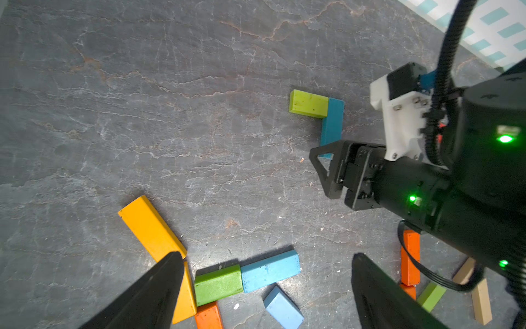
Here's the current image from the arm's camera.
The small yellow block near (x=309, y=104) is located 24 cm from the end effector's fingertips.
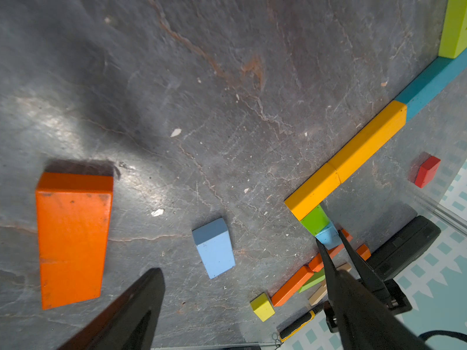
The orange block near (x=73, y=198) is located 9 cm from the end effector's fingertips.
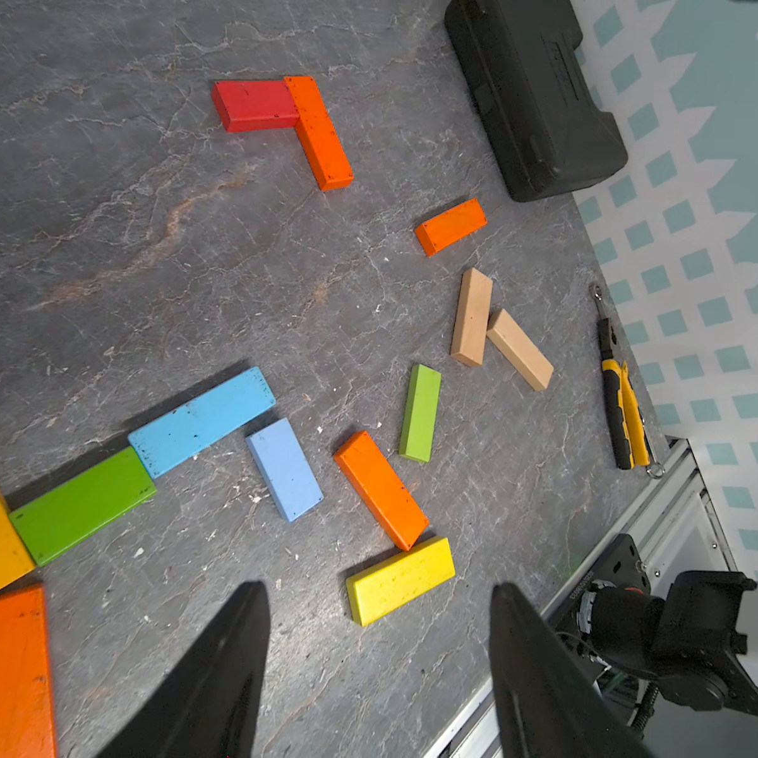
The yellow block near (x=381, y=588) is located 23 cm from the end effector's fingertips.
